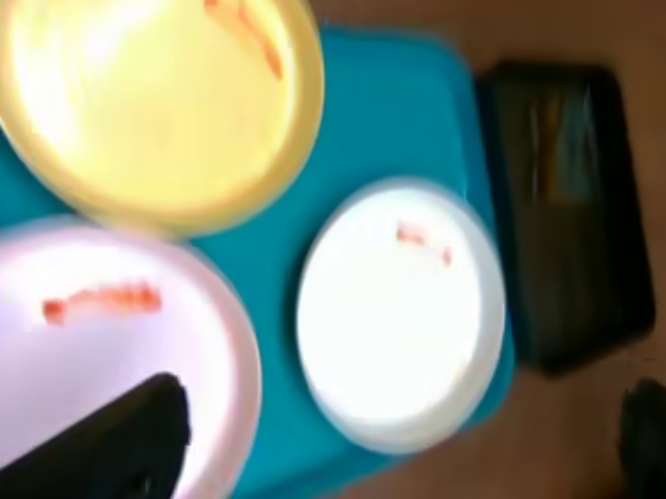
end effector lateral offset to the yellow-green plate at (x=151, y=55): 145 mm left
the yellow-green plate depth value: 329 mm
